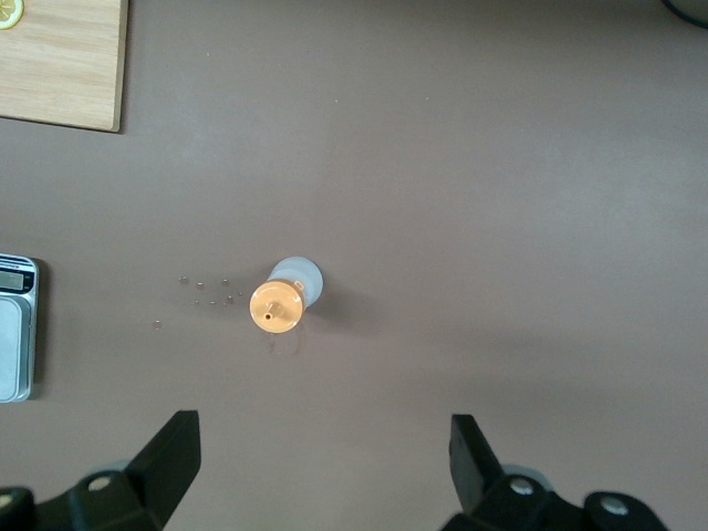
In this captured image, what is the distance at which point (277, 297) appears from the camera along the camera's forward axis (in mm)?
425

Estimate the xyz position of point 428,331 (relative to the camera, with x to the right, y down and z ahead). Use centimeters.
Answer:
(10.0, 8.9, 59.4)

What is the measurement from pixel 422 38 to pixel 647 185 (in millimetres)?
357

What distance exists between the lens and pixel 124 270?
586mm

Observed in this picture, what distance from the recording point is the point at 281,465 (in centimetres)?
62.1

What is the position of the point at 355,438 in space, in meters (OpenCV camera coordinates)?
(-0.002, 0.247, 0.615)

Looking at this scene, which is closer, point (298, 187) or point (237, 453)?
point (298, 187)

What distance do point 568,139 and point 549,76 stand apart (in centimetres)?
8.5

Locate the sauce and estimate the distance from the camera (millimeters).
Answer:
(283, 297), 426 millimeters

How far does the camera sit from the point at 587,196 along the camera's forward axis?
0.569m

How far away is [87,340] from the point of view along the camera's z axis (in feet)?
1.967

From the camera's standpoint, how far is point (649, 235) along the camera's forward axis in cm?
57.5

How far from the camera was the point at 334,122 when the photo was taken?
0.559 m

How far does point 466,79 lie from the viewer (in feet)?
1.807

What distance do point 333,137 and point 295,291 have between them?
0.239 metres

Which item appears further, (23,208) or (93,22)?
(23,208)

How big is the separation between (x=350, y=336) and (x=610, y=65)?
0.493 metres
